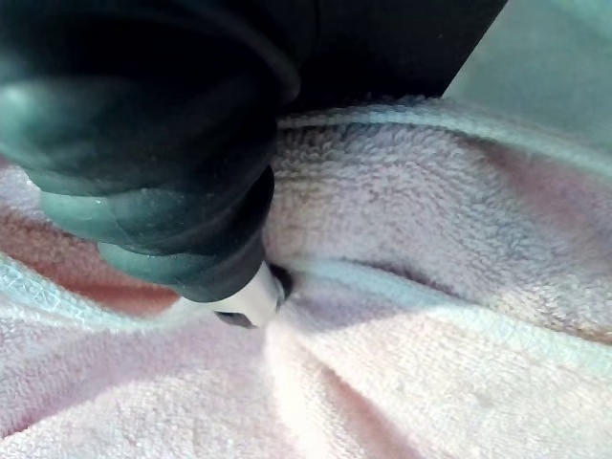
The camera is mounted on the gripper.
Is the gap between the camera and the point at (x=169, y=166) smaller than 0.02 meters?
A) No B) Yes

A

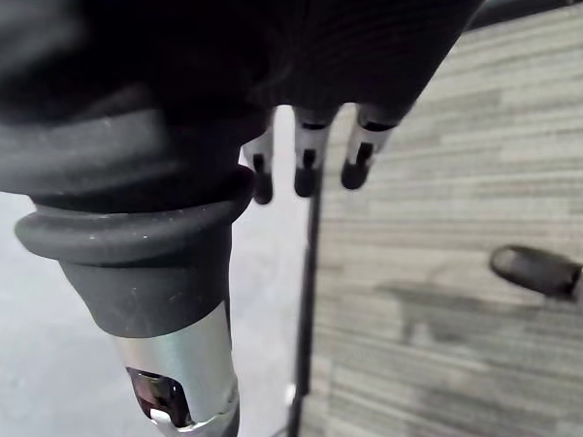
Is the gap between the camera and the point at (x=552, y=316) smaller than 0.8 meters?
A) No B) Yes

B

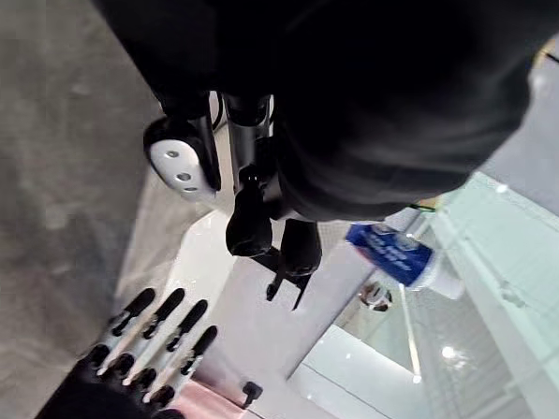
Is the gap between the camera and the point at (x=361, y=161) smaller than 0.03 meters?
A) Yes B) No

B

